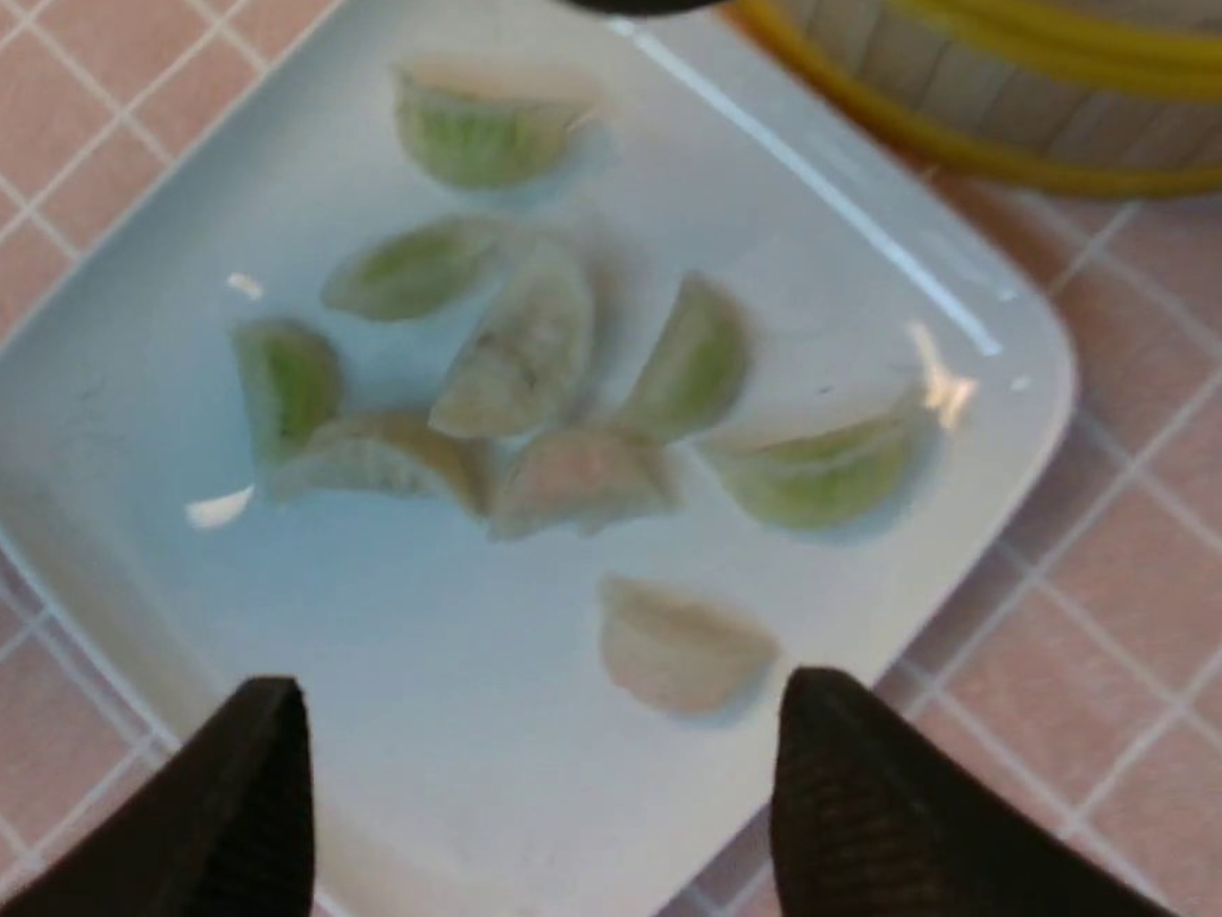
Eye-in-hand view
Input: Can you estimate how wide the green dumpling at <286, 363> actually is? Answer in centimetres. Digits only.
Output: 2.8
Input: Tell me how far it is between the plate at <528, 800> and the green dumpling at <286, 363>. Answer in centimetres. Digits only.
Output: 13.7
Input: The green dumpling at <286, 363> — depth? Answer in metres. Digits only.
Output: 0.355
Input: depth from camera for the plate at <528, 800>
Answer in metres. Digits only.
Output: 0.327
